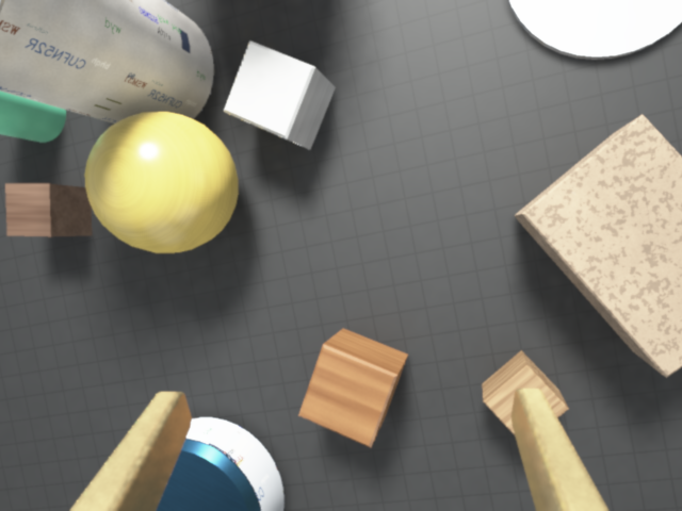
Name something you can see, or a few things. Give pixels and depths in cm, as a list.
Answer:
- cube (515, 379): 20.5 cm
- ball (161, 182): 20.6 cm
- can (223, 472): 23.7 cm
- box (654, 248): 17.4 cm
- block (279, 95): 21.8 cm

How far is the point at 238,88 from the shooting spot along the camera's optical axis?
224 mm

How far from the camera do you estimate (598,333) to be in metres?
0.22

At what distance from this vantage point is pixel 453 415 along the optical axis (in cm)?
24.0

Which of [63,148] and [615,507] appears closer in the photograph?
[615,507]

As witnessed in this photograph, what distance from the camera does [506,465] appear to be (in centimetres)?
23.4

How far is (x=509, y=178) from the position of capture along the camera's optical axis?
22.5cm

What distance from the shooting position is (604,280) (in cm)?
17.9

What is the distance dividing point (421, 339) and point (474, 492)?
0.272 feet

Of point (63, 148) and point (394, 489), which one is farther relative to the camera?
point (63, 148)

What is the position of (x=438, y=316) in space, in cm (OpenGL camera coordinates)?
(5.0, -3.1, -23.9)

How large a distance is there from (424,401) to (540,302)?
77 millimetres

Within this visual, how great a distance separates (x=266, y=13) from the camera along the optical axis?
0.832 ft

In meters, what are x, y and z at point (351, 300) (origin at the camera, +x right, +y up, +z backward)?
(0.006, -0.024, -0.251)

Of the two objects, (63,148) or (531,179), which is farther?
(63,148)

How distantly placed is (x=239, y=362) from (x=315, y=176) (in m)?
0.11

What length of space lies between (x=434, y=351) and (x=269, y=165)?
131 mm

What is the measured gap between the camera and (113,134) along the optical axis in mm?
212
